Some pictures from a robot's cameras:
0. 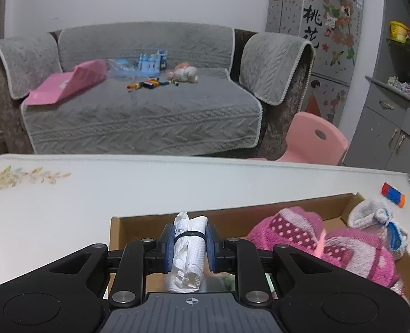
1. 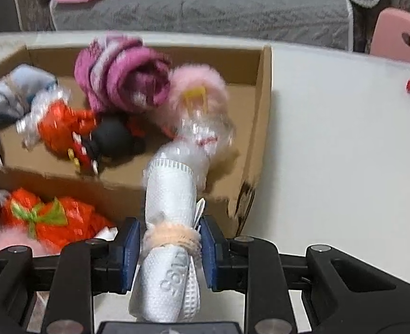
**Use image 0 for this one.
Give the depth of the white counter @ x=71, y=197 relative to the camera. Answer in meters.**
~0.270 m.

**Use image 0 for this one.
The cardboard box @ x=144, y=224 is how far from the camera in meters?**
~0.202 m.

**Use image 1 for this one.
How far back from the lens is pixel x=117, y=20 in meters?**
~1.194 m.

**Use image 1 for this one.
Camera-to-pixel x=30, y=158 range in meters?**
~0.298 m.

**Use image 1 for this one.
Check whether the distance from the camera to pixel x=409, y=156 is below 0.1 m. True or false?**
False.

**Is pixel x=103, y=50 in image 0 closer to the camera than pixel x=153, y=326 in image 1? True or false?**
False.

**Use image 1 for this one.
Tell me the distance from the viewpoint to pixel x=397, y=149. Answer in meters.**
~0.296 m.

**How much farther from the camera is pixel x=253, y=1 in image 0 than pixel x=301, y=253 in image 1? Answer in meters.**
1.070 m.

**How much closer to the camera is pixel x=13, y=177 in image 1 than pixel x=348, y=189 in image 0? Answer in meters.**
0.153 m.

